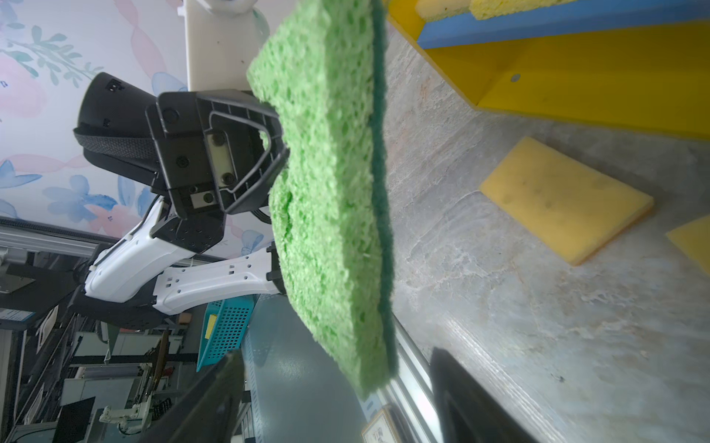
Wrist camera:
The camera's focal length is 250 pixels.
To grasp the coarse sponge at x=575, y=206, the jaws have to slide right.
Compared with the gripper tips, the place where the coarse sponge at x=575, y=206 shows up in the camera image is higher.
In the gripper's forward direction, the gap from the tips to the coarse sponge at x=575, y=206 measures 5in.
